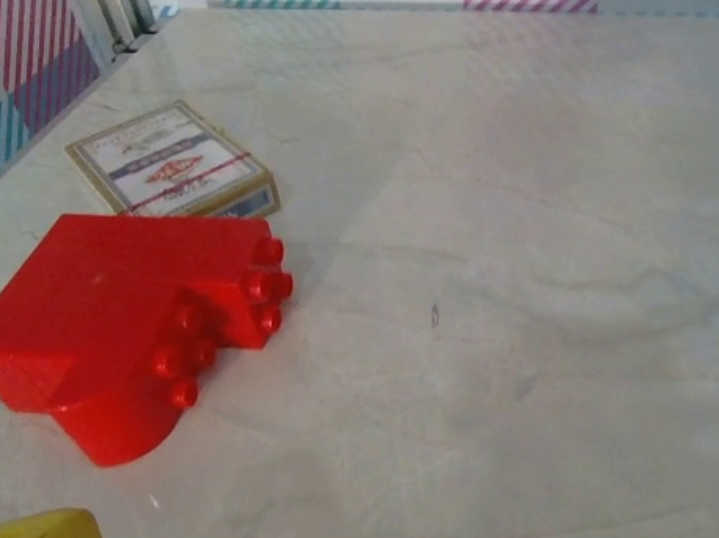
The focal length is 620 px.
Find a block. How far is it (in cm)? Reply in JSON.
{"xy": [102, 325], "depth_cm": 17.6}
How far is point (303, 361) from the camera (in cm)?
20.4
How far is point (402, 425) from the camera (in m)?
0.185
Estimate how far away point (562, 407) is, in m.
0.186
